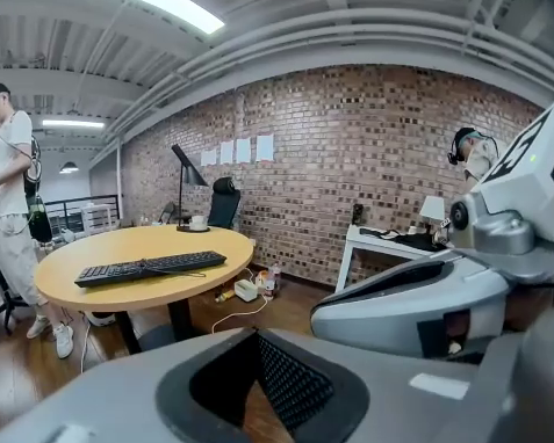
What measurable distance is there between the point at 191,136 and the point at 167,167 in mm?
817

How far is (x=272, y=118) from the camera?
193.0 centimetres

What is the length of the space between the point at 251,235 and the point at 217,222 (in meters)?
0.547

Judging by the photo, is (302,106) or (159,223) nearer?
(302,106)

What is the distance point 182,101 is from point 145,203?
2.326 meters

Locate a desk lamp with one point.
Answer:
[184,176]

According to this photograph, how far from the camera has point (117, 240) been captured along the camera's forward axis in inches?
27.43

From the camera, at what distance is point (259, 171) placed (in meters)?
2.066

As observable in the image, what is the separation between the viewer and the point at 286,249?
6.650 feet

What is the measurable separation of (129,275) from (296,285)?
5.923ft

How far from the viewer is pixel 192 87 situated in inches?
94.12

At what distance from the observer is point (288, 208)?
6.459 feet

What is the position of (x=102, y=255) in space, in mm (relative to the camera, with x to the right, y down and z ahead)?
(-686, 117, 489)

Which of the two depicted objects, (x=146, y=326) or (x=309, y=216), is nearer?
(x=146, y=326)

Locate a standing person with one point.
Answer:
(8, 169)

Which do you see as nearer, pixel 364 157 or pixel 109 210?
pixel 364 157

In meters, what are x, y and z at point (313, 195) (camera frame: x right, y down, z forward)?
(0.376, -0.275, 1.843)

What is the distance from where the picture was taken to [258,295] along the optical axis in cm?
167.7

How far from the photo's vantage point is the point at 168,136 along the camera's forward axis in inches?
108.69
